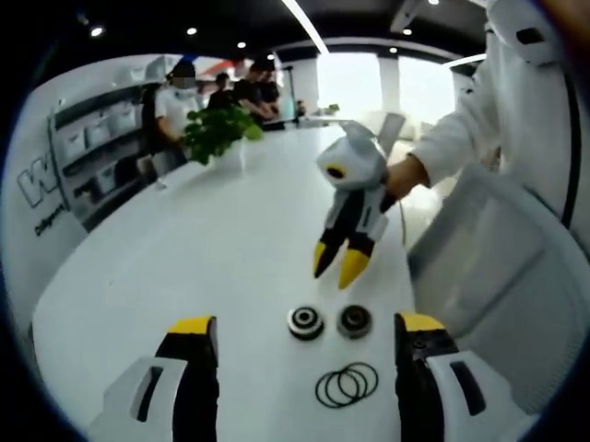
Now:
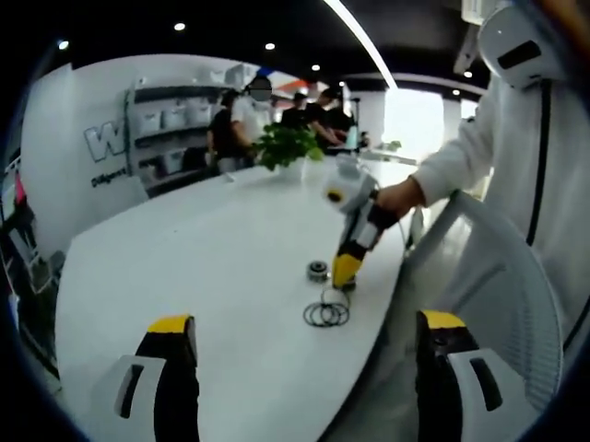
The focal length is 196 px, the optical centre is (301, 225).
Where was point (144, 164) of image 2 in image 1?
[78, 192]
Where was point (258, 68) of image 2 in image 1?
[181, 57]
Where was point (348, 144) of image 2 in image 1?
[284, 115]
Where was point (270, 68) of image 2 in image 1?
[193, 54]
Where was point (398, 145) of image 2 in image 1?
[336, 108]
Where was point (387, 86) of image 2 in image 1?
[319, 52]
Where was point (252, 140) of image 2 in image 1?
[179, 133]
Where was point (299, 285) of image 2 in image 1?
[288, 347]
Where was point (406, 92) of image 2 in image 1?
[338, 55]
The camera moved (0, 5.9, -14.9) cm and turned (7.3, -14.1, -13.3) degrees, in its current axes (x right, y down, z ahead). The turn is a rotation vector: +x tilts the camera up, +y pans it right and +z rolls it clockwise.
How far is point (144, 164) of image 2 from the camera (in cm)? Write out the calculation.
Match in image 1: (78, 192)
Lens distortion: too large to triangulate
Depth: about 177.8 cm
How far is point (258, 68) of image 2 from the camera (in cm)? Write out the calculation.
Match in image 1: (181, 57)
Lens distortion: too large to triangulate
Depth: about 269.7 cm
